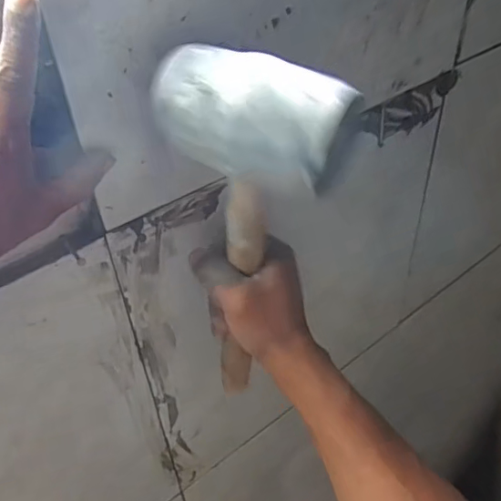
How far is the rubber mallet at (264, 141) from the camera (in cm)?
38.2
